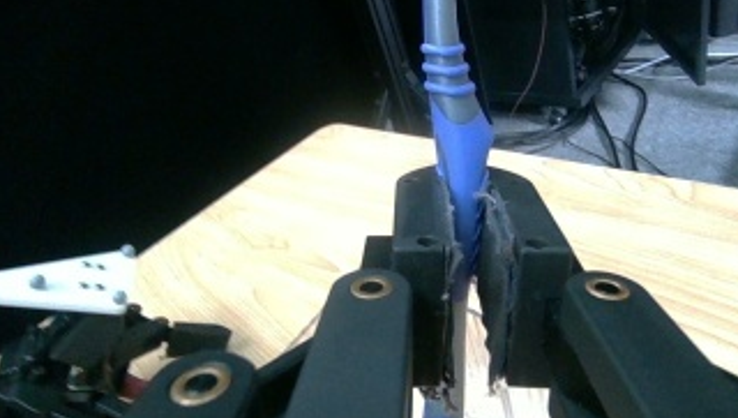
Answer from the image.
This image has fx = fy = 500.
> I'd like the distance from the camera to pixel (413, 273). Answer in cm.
From the viewpoint of this photo, pixel (413, 273) is 7.7 centimetres away.
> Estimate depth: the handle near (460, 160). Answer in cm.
In this image, the depth of the handle near (460, 160) is roughly 9.4 centimetres.
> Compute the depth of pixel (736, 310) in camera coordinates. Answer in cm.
Pixel (736, 310) appears at a camera distance of 26.9 centimetres.
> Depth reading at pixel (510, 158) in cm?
The picture puts pixel (510, 158) at a depth of 46.6 centimetres.
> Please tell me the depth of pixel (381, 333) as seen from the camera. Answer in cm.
In camera coordinates, pixel (381, 333) has a depth of 6.3 centimetres.
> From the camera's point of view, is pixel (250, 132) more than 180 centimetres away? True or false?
False
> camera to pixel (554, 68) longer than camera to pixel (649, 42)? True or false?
False
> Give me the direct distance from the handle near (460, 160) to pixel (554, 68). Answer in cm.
The distance from the handle near (460, 160) to pixel (554, 68) is 162.3 centimetres.
